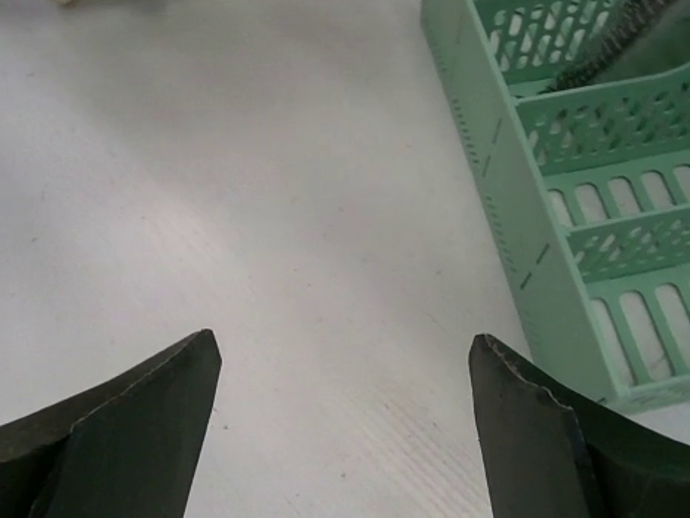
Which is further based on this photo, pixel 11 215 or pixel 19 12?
pixel 19 12

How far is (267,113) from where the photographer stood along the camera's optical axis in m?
0.423

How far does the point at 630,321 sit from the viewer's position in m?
0.342

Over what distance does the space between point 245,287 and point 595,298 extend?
0.217 m

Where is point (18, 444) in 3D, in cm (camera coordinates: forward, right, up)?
(7.9, -4.4, -2.5)

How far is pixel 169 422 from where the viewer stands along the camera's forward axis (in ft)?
0.384

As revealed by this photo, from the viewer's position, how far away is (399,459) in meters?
0.317

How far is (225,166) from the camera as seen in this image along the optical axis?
1.324ft

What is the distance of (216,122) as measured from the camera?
0.420m

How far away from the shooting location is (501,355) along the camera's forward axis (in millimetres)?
125

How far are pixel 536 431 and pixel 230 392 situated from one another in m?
0.267

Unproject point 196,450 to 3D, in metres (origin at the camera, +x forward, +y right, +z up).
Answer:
(0.137, -0.035, -0.046)

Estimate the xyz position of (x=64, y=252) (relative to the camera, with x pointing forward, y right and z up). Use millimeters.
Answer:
(384, -183, 4)

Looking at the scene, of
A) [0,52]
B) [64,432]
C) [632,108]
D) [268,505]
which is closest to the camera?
[64,432]

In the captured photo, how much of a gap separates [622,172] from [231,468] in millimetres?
311

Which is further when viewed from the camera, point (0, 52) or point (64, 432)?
point (0, 52)

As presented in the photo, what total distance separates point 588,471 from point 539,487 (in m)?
0.022

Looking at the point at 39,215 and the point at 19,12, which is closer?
the point at 39,215

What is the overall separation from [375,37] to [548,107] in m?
0.181

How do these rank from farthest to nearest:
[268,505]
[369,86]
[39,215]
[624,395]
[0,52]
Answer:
[0,52] > [369,86] > [39,215] > [268,505] > [624,395]

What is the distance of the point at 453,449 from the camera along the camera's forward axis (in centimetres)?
31.8

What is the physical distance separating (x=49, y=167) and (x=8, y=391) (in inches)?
6.19

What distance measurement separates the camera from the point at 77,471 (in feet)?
0.265
